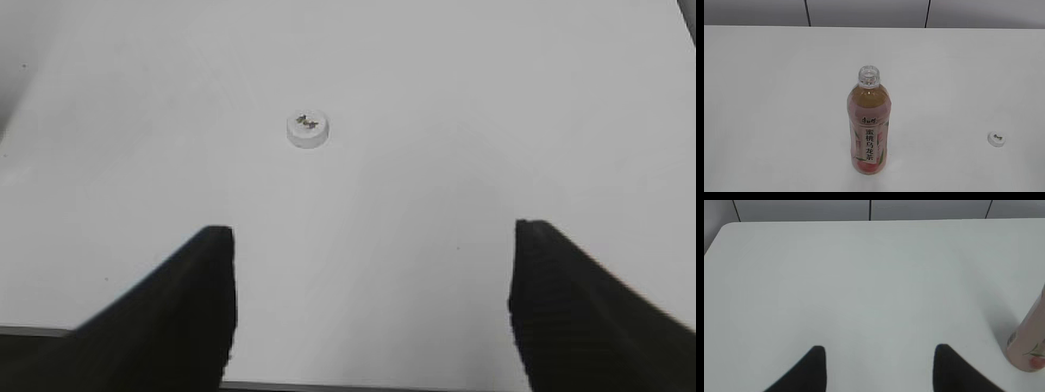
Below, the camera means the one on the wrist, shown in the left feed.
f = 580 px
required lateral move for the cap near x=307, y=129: left
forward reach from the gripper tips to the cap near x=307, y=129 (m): 0.30
